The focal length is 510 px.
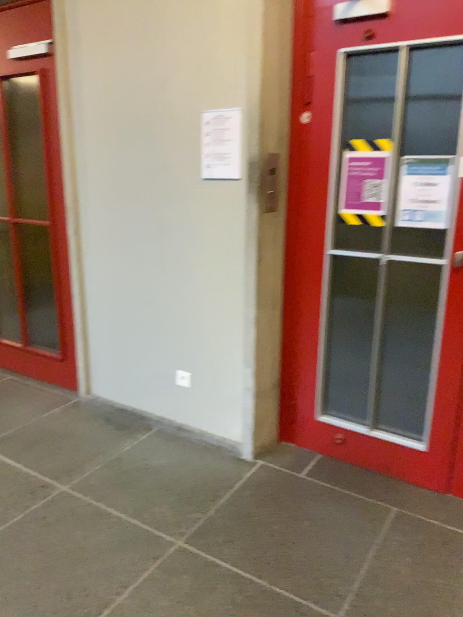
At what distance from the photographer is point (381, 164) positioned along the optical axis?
2.31 metres

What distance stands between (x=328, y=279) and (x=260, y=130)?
0.78 m

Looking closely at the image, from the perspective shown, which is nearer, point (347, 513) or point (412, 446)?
point (347, 513)

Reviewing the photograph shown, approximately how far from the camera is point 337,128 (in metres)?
2.31

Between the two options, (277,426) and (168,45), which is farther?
(277,426)

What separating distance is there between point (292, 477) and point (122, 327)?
1.26 metres

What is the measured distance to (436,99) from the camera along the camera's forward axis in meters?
4.22

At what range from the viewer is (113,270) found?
2934 mm

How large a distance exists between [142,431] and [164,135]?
1.61m

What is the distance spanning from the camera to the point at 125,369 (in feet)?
10.0

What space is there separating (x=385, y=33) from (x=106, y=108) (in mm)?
1434

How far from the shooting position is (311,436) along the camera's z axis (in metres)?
2.68

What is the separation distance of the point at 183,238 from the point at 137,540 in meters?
1.40

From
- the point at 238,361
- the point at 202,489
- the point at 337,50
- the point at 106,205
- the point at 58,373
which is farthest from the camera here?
the point at 58,373

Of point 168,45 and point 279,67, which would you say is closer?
point 279,67

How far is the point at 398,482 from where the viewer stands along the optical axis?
2.47m

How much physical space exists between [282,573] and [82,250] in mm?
2036

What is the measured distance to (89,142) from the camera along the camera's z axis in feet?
9.30

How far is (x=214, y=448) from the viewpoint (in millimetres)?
2742

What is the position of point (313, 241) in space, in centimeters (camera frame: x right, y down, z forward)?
(40, -29, 248)

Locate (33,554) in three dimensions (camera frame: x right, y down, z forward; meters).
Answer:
(-0.76, 0.97, 1.98)

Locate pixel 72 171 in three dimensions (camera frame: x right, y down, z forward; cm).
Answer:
(-91, -75, 297)

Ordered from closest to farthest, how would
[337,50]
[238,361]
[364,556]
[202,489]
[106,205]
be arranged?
[364,556] → [337,50] → [202,489] → [238,361] → [106,205]
